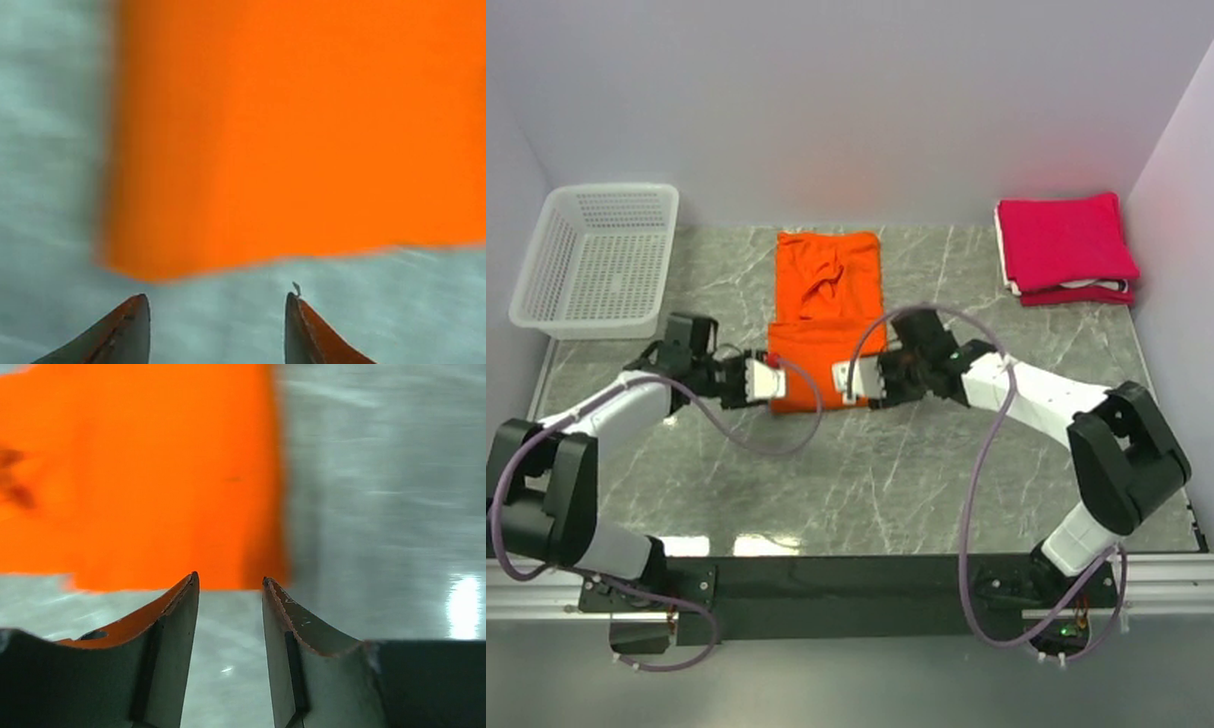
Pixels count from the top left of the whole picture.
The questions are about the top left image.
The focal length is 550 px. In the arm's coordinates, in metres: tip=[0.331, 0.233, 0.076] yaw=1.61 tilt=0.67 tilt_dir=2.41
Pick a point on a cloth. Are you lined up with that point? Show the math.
Cloth: pixel (364, 90)
Where the gripper would land if lowered straight down: (137, 232)
Offset right in the image: about 0.096 m
Offset up in the image: about 0.043 m
Image right, in the arm's axes = (cos(yaw), sin(yaw)) = (cos(1.61), sin(1.61)) = (-0.039, 0.999)
Image up, in the arm's axes = (-sin(yaw), cos(yaw)) = (-0.999, -0.039)
Move = offset right * image right + offset up * image up = 0.096 * (-0.039, 0.999) + 0.043 * (-0.999, -0.039) = (-0.047, 0.094) m
New position = tip + move = (0.331, 0.233) + (-0.047, 0.094) = (0.284, 0.327) m
Distance to move = sqrt((-0.047)^2 + 0.094^2) = 0.105 m
Lined up (within 0.02 m)? 0.105 >= 0.02, so no
